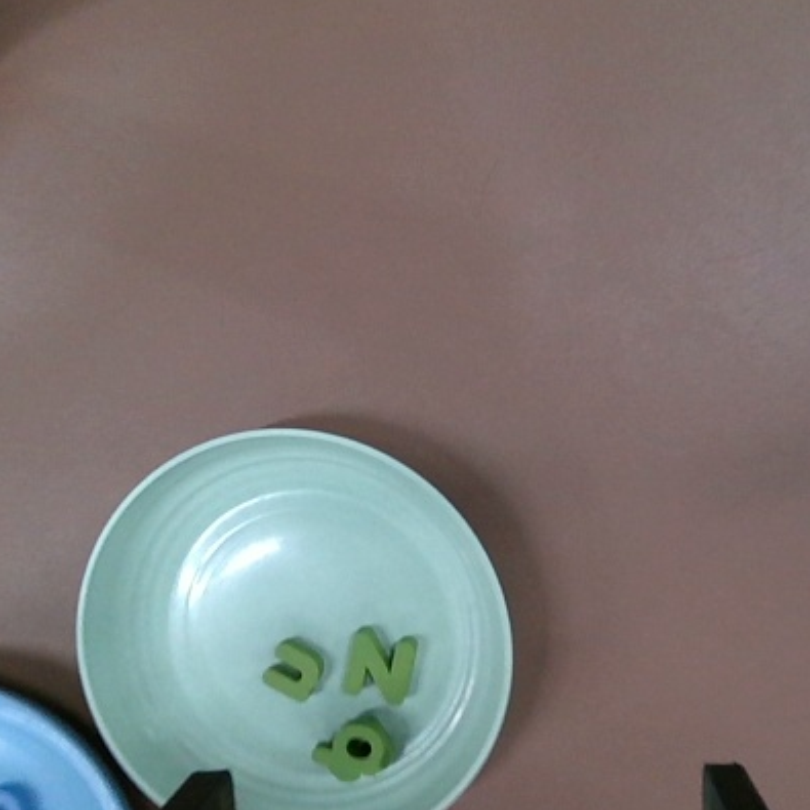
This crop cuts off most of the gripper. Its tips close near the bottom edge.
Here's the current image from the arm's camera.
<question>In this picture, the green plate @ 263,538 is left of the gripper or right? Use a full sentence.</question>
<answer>With respect to the fingers, the green plate @ 263,538 is located on the left.</answer>
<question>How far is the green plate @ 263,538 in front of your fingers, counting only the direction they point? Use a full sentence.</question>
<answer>For the fingertips to be even with the green plate @ 263,538, the arm must advance 0.210 m.</answer>
